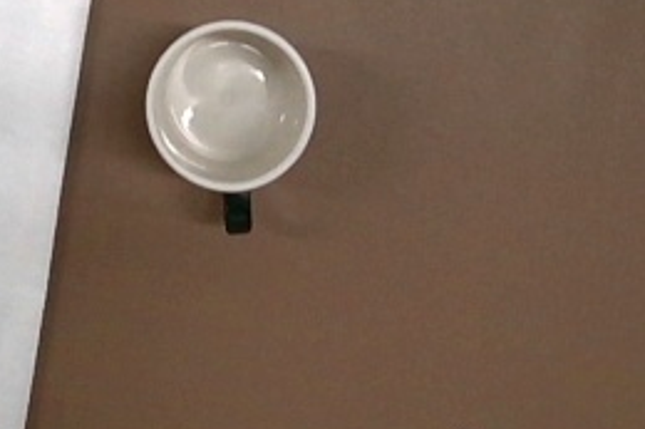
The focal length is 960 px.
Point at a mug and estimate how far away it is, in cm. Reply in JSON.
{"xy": [231, 92], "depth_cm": 61.9}
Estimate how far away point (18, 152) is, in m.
0.621
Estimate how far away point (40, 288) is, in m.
0.628
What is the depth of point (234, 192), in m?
0.605
